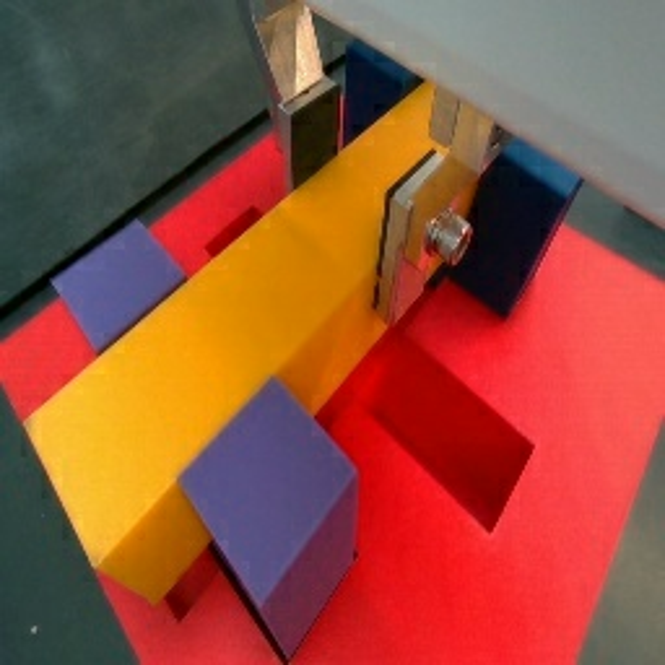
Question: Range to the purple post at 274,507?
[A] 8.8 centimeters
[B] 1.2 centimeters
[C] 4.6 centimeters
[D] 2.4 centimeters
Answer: A

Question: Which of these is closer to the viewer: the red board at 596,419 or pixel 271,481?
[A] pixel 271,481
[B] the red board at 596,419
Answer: A

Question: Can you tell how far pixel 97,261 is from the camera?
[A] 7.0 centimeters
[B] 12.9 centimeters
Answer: B

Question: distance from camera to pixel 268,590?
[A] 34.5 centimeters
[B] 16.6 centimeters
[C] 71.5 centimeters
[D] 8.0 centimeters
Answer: D

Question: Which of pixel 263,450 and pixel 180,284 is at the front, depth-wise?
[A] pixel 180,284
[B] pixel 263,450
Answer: B

